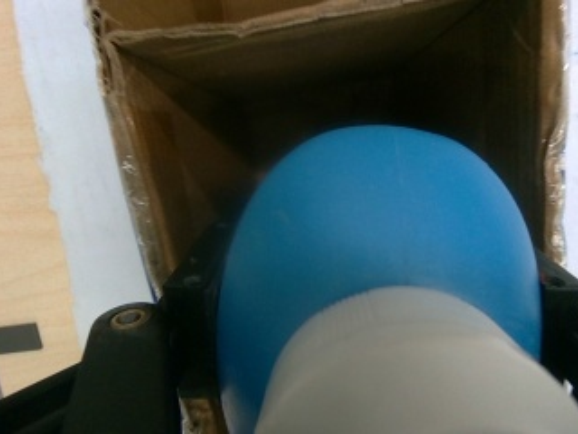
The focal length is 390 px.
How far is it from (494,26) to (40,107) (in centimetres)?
27.9

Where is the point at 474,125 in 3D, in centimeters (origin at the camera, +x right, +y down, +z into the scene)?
(5.8, -2.8, 11.8)

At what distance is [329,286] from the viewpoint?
6.7 centimetres

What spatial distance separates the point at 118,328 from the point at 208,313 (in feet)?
0.051

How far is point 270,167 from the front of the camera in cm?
25.3

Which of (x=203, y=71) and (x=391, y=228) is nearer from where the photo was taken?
(x=391, y=228)

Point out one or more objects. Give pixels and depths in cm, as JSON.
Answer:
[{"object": "blue bottle", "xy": [385, 235], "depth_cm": 6.8}]

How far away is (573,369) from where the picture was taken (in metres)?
0.071

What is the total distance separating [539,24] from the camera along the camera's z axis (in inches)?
3.23

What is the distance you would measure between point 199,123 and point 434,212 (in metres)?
0.106

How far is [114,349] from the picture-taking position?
0.209 feet

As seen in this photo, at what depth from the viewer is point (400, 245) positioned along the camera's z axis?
6.7 centimetres

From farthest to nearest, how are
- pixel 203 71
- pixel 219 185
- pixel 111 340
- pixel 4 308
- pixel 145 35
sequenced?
pixel 4 308 → pixel 219 185 → pixel 203 71 → pixel 145 35 → pixel 111 340

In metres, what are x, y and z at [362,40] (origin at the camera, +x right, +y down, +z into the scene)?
(0.022, -0.052, 0.115)

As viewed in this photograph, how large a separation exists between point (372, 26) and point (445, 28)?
0.118 ft

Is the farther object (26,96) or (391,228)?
(26,96)

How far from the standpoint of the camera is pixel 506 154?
0.317 feet

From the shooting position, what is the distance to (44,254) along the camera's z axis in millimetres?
296
